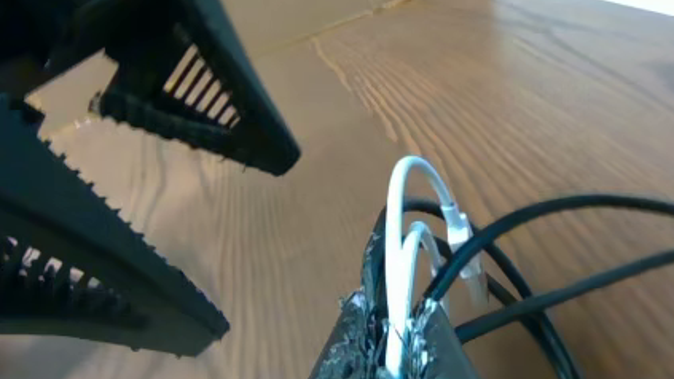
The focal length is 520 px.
Can you measure point (121,183) to point (360,362) (centimetres)?

about 58.5 centimetres

distance camera point (199,13)
Use centimetres.

about 17.4 centimetres

what is distance of point (454,118) to the camera
Use centimetres.

about 49.1 centimetres

Which is further off, point (8,241) or point (360,362)?

point (8,241)

Point (187,48) vs point (121,183): is the first one farther from the camera? Return a boolean.

false

Can you measure point (454,118) to point (187,48) (centimetres)?

about 35.2 centimetres

